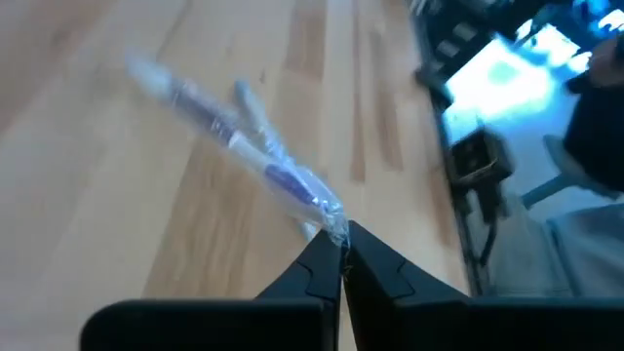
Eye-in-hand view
Camera-to-point at (x=283, y=264) range?

19.3 cm

Figure out whether the point at (x=33, y=221) or the point at (x=153, y=130) is nearer the camera.

The point at (x=33, y=221)

how far away is the point at (x=311, y=273) from the camera in this shot

6.8 cm

